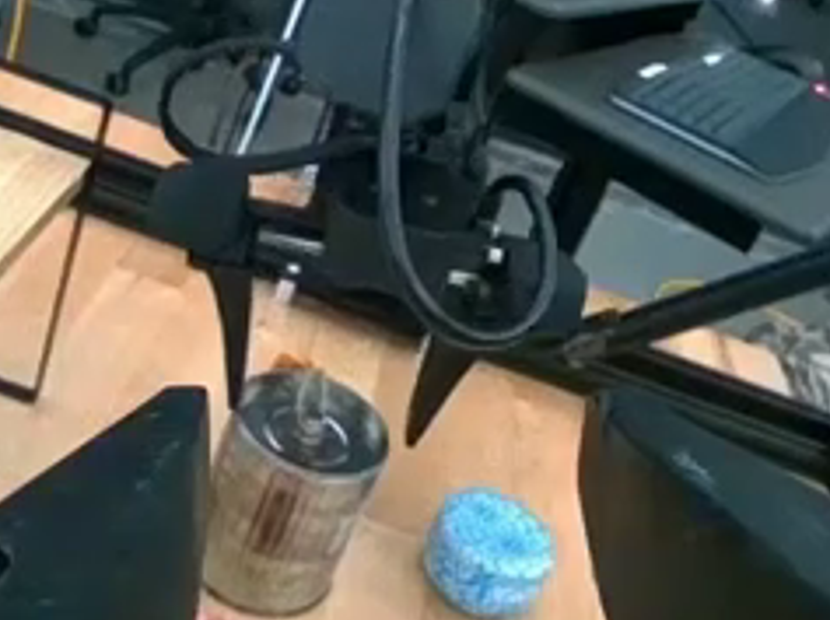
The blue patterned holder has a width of six centimetres.
